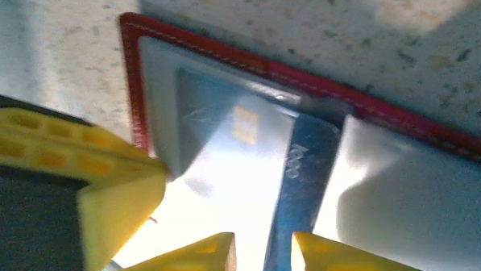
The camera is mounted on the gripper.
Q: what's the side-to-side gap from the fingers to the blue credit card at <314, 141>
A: Right by 13 mm
